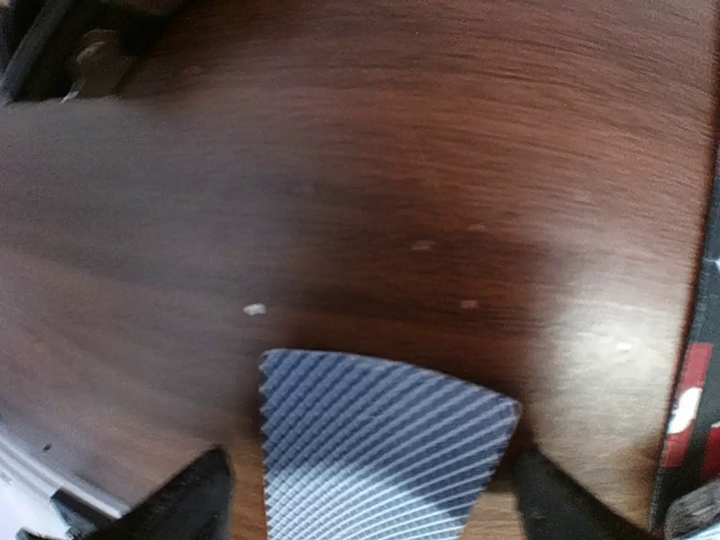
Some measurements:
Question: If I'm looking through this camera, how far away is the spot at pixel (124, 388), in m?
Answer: Estimated at 0.107 metres.

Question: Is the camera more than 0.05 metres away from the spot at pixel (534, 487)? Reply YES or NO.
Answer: YES.

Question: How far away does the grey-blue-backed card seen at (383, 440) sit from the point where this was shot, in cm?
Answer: 8.7 centimetres from the camera.

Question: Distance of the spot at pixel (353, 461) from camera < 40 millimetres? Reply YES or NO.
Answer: NO.

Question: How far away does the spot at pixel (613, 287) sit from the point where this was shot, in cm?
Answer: I'd say 7.2 centimetres.

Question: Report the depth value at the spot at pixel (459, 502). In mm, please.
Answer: 89 millimetres or so.

